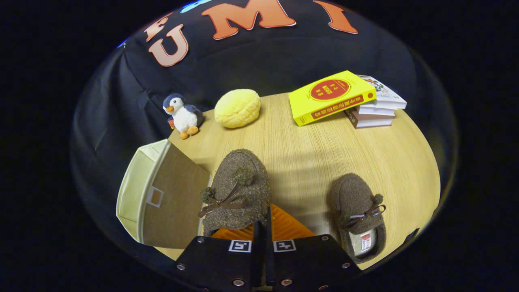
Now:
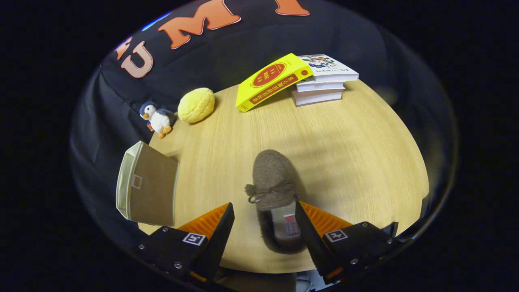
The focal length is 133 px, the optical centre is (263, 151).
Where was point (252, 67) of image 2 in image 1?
[298, 77]
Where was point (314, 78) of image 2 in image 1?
[376, 102]
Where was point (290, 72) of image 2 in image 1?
[359, 93]
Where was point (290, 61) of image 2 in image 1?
[352, 79]
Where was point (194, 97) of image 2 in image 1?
[240, 98]
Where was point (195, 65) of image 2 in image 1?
[236, 63]
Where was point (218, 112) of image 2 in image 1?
[264, 121]
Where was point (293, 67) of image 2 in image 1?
[359, 88]
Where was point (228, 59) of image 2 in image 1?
[276, 64]
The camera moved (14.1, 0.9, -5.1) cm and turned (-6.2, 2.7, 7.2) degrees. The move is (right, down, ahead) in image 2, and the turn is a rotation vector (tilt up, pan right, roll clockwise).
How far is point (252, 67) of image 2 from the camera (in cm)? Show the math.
Same point in image 1: (298, 77)
Lens distortion: too large to triangulate
Depth by eye ~ 50.3 cm
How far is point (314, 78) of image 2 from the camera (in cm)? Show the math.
Same point in image 1: (376, 102)
Lens distortion: too large to triangulate
Depth by eye ~ 29.4 cm
